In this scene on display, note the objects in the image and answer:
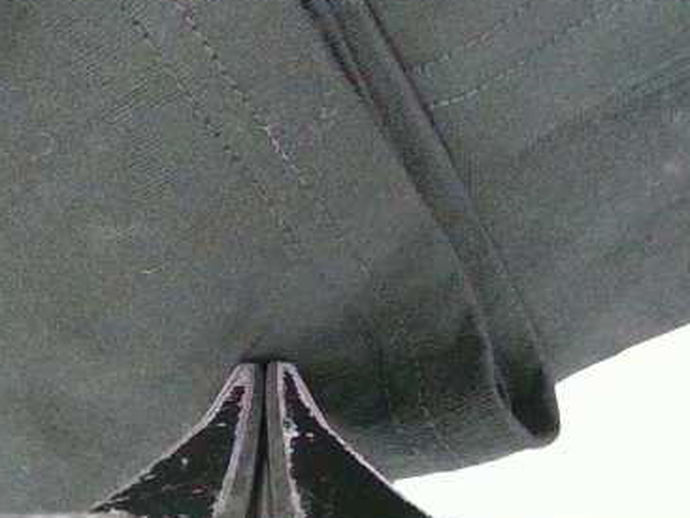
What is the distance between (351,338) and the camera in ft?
0.46

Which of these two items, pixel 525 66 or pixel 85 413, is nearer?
pixel 525 66

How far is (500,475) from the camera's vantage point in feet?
0.56

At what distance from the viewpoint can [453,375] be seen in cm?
14.2

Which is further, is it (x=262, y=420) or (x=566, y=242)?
(x=566, y=242)

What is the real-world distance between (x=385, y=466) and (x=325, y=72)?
83 mm

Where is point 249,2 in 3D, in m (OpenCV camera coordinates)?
(-0.014, -0.036, 0.104)

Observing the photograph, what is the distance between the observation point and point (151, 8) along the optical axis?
0.340 feet

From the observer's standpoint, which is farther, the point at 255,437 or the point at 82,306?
the point at 82,306

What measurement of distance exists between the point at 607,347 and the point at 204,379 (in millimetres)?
80

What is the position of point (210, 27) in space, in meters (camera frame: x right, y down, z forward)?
(-0.019, -0.033, 0.105)

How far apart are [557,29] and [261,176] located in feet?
0.17

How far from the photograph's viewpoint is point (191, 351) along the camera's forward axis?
0.444 feet

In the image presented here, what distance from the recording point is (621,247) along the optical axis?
13.7 cm

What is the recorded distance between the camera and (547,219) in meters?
0.13

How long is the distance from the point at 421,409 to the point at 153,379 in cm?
5.2

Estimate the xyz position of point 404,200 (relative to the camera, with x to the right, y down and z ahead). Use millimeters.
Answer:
(10, -10, 123)

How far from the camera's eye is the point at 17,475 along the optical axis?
5.71 inches

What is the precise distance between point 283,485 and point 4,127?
0.230 ft

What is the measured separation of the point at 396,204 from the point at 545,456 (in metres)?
0.08

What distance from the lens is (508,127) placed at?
0.396 feet
